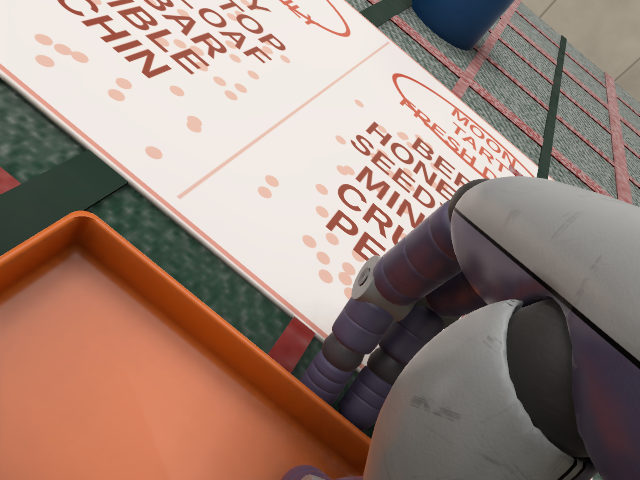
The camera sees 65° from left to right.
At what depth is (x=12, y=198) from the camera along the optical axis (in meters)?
0.188

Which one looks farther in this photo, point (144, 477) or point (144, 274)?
point (144, 274)

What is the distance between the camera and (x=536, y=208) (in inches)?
3.83

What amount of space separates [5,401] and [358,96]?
0.301 meters

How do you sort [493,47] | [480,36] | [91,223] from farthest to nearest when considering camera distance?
[493,47]
[480,36]
[91,223]

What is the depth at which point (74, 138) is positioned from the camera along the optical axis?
0.220m

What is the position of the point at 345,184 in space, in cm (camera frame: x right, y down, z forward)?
(1.5, -3.3, 30.1)

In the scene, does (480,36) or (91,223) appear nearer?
(91,223)

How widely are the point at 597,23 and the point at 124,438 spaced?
5.726 ft

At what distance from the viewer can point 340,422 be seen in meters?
0.174

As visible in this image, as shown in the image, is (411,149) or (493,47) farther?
(493,47)

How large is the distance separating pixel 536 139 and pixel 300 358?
41.7 centimetres

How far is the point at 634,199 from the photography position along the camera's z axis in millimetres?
580

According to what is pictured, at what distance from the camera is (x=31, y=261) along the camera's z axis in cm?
16.2

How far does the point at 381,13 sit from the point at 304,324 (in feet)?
1.301

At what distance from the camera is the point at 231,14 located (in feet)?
1.145

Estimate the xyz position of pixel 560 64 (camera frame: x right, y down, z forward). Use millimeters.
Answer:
(373, -272, 787)

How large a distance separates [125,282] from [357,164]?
179 millimetres

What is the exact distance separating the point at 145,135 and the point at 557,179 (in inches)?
15.86

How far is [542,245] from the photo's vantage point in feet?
0.286

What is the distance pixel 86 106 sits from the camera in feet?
0.758

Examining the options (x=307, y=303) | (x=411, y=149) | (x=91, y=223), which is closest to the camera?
(x=91, y=223)

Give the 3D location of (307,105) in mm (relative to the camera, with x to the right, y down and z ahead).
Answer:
(-8, -88, 331)
